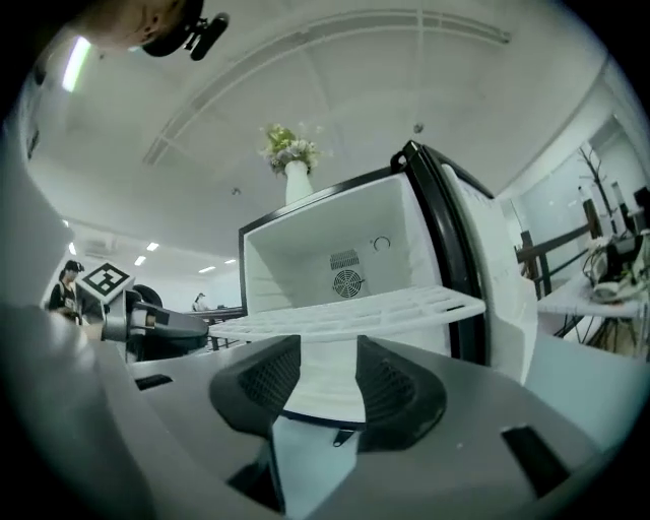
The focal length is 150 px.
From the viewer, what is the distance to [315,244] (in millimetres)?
432

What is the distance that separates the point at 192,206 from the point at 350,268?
9.720 feet

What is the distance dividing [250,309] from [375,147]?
2.886 m

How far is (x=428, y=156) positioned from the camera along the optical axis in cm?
17.0

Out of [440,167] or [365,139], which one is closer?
[440,167]

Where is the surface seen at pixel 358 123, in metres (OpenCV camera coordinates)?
(0.491, -2.094, 1.858)

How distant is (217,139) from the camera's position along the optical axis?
1.626 m

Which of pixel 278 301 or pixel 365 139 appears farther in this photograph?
pixel 365 139

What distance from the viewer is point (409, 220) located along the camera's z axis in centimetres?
24.3

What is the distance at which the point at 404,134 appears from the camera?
182.4 cm

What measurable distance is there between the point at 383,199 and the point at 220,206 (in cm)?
304.0

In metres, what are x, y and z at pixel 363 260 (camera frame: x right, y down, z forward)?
(0.105, 0.002, 0.425)

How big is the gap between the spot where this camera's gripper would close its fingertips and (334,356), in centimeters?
39.1

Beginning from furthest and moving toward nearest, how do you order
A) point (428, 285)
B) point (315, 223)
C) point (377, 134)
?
point (377, 134) > point (315, 223) > point (428, 285)

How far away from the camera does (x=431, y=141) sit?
1.712 metres

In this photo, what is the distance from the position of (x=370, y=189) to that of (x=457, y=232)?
15.6 cm

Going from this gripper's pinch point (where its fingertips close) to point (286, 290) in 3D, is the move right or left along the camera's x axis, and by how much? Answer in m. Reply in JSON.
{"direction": "left", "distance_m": 0.105}

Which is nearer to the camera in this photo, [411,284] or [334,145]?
[411,284]

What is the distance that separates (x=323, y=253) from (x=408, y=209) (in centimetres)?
28.8

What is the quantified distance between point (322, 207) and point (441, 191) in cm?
19.8

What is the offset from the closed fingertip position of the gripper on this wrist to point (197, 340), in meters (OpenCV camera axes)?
(-0.157, 0.050, 0.041)

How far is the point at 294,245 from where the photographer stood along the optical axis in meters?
0.419

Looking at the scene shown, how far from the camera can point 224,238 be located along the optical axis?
2.759 metres

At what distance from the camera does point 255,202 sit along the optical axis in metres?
2.750

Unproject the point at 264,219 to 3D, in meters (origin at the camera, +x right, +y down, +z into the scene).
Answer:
(-0.136, -0.089, 0.320)

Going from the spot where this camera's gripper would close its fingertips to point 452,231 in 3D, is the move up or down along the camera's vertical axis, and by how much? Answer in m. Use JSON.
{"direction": "up", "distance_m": 0.089}

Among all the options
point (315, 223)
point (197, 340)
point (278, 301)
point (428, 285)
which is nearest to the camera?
point (197, 340)
